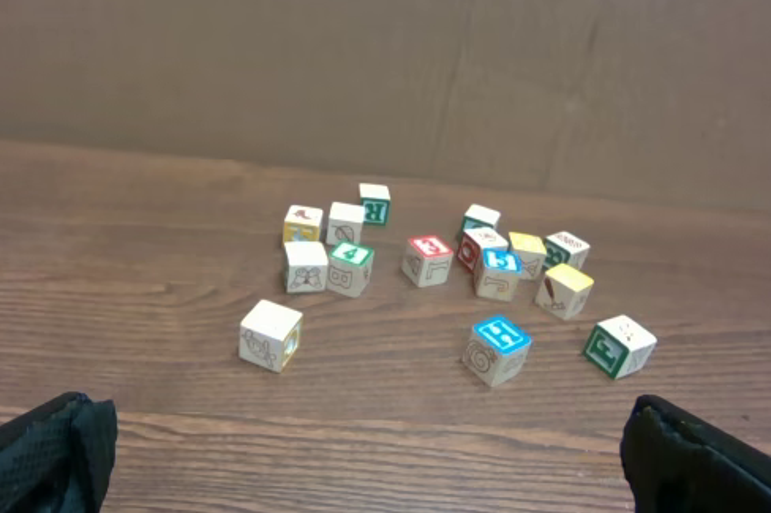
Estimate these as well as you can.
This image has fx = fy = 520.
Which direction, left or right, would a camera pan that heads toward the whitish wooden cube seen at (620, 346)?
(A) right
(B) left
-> A
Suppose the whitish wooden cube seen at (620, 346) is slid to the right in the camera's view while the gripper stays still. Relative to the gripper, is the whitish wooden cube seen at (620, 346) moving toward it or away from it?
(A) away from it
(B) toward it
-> A
